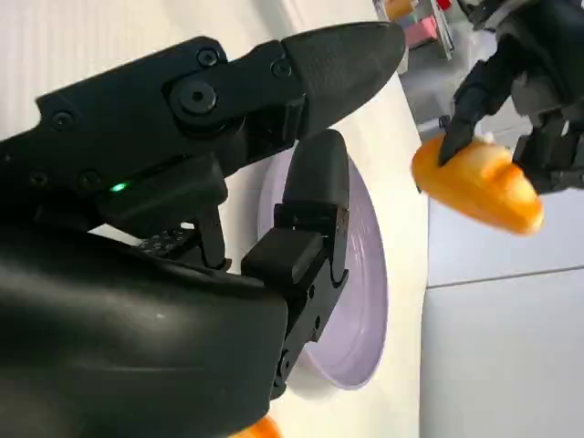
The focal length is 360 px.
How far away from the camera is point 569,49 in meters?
0.215
